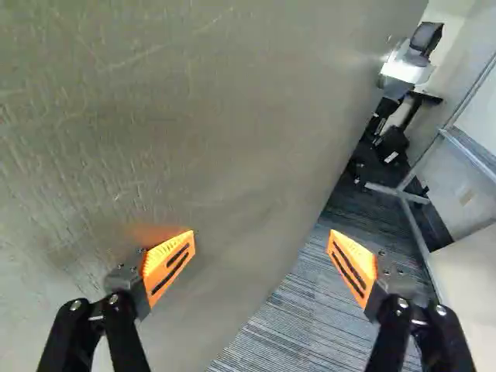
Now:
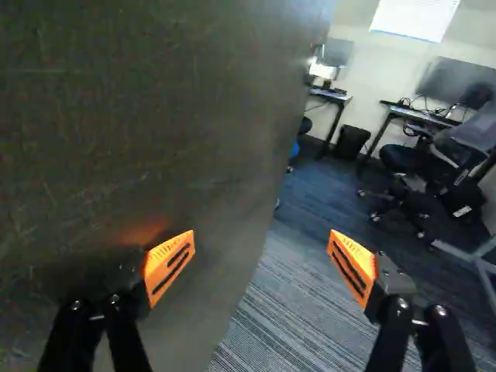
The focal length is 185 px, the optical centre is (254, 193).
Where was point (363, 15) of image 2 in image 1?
out of view
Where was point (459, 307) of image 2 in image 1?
[386, 230]
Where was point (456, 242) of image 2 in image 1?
[386, 183]
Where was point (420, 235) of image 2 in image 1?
[356, 181]
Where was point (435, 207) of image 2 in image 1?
[369, 156]
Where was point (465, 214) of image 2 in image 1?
[393, 159]
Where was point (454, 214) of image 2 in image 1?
[385, 160]
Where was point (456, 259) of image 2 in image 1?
[385, 195]
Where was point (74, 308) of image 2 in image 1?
on the gripper
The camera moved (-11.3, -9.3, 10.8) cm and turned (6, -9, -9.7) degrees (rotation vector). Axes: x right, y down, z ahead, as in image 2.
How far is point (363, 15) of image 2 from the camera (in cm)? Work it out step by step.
Same point in image 1: out of view, so can't triangulate
Depth by eye: about 201.7 cm
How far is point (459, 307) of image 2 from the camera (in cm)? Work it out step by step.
Same point in image 1: (386, 230)
Lens distortion: too large to triangulate
Depth by eye: about 105.4 cm
